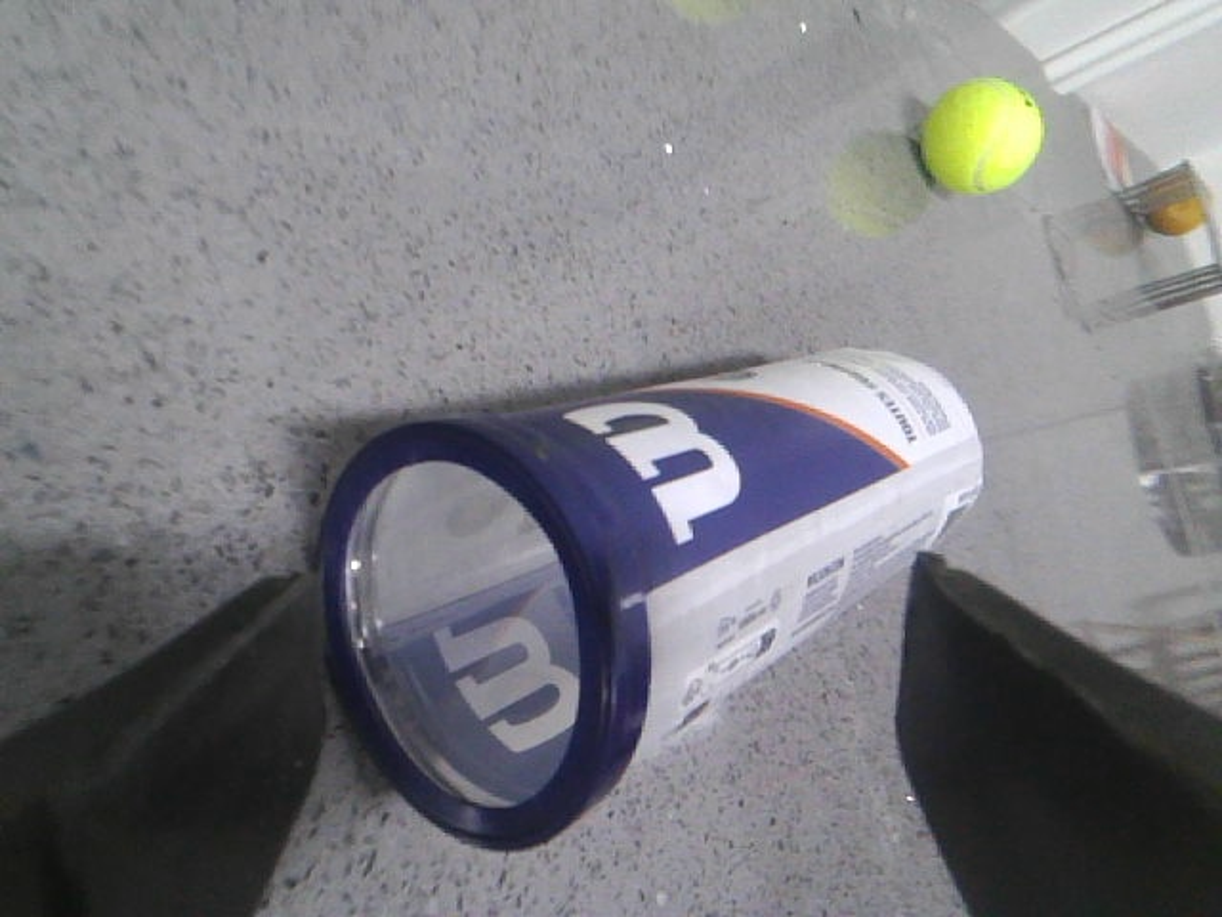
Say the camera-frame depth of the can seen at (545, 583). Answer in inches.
8.5in.

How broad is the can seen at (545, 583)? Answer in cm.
6.9cm.

